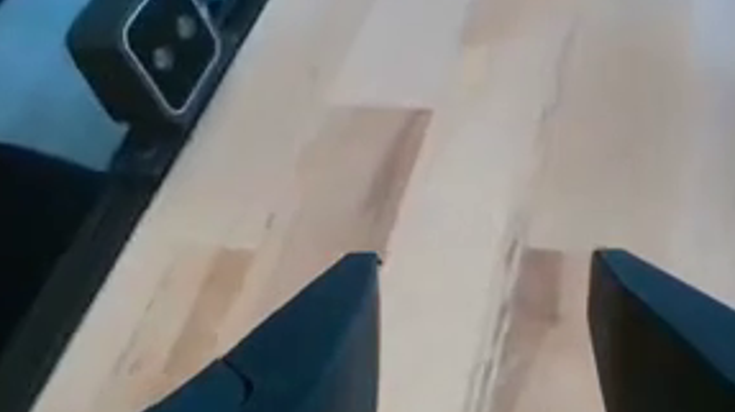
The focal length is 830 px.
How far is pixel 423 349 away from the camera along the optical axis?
0.242 meters

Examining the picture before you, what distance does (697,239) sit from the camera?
24.0 centimetres

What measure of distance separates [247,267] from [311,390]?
0.693ft

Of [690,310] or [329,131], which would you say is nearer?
[690,310]

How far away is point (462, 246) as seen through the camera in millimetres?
261

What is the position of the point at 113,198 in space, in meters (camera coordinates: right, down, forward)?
(-0.093, -0.003, 0.314)

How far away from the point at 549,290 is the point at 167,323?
121mm

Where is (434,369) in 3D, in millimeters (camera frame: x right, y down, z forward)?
(19, 46, 237)

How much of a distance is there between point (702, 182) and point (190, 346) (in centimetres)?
16.7

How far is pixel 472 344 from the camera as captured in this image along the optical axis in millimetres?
239

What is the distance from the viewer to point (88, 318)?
0.282 m

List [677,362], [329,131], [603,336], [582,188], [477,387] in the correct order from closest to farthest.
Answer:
[677,362] < [603,336] < [477,387] < [582,188] < [329,131]

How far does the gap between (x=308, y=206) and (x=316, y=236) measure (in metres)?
0.014

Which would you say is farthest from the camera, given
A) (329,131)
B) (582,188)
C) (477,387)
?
(329,131)

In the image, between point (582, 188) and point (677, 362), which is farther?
point (582, 188)

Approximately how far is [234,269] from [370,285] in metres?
0.189

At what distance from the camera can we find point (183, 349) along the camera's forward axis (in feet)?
0.867

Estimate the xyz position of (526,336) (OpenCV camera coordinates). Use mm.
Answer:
(45, 37, 236)

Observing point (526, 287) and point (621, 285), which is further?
point (526, 287)

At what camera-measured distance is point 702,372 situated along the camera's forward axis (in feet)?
0.238

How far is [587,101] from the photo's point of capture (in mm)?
285

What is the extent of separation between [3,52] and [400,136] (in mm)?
1826

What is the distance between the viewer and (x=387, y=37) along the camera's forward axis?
13.16 inches
